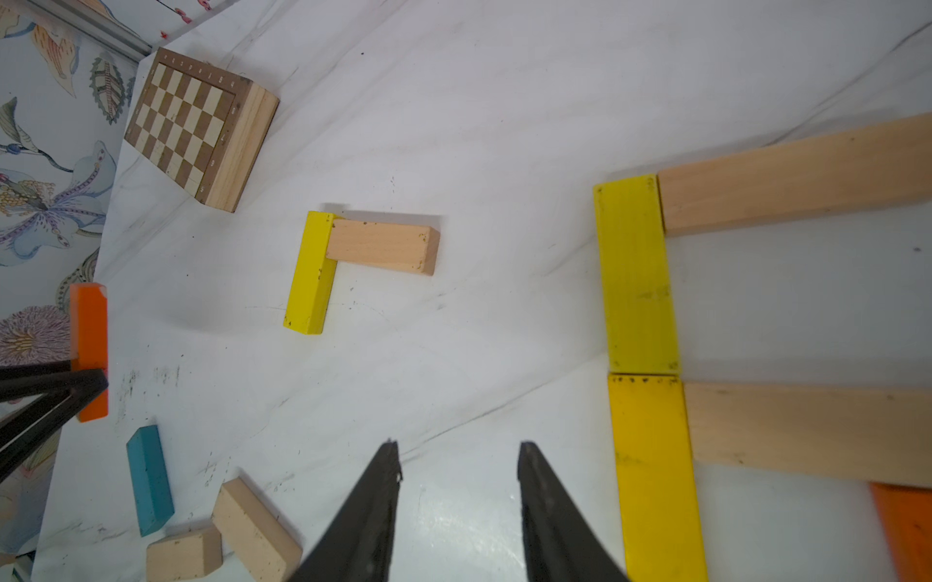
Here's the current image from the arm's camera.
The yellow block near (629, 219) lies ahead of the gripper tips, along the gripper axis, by 9 cm.
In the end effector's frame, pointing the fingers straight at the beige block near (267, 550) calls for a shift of 13 cm to the left and 18 cm down.
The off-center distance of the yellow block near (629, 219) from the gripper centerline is 8 cm to the right.
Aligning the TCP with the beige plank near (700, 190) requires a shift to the right.
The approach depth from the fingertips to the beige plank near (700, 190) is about 9 cm.
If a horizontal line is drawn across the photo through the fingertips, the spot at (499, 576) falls below it.
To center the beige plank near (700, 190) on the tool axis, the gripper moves 11 cm to the right and 6 cm up.
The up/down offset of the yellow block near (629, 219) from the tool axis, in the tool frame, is 4 cm up.
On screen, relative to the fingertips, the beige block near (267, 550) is lower.
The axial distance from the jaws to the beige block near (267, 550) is 6 cm.
